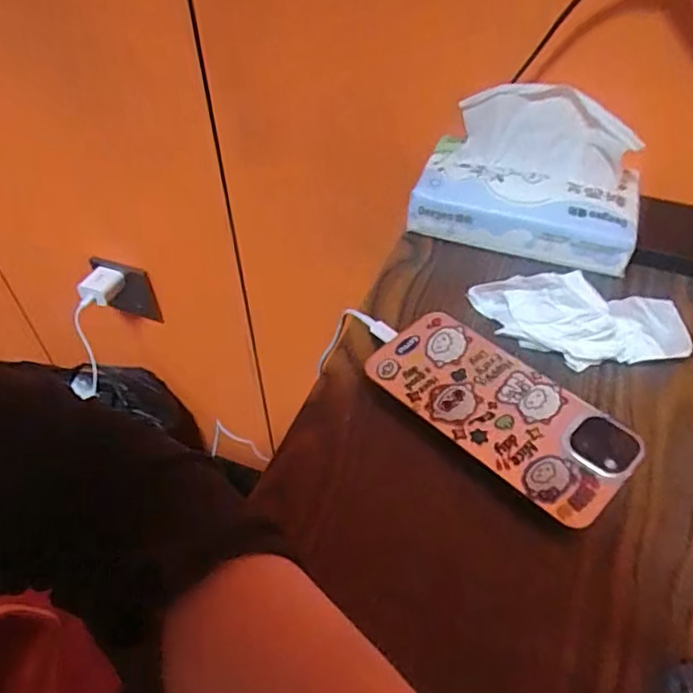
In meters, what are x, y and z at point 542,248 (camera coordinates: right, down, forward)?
(0.132, -0.067, 0.399)

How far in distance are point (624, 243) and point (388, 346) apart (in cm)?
16.7

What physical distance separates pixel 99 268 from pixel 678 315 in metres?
0.674

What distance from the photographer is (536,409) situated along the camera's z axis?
31.9 centimetres

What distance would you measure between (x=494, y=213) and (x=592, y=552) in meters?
0.219

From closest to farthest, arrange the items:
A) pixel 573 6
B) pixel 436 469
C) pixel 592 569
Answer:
pixel 592 569
pixel 436 469
pixel 573 6

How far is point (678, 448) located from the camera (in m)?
0.312

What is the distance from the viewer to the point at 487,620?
0.261m

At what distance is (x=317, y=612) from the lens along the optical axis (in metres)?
0.198

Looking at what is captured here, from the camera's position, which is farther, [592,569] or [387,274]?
[387,274]

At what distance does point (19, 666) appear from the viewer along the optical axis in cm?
35.5

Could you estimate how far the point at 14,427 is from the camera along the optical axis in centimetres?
25.2

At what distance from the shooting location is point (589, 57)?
0.368 m

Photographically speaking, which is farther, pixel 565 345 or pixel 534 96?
pixel 534 96

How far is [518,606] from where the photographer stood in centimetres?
26.1

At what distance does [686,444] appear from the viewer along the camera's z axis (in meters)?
0.314

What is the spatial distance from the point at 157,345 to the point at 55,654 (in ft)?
1.954

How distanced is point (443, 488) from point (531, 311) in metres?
0.122

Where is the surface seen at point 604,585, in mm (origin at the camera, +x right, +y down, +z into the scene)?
(115, 106, 263)

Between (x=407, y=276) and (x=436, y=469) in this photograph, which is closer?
(x=436, y=469)

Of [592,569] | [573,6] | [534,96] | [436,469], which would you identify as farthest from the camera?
[534,96]

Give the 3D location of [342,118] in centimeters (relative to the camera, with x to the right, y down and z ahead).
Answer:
(-0.2, -10.3, 26.8)

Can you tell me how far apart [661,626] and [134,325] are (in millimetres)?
798
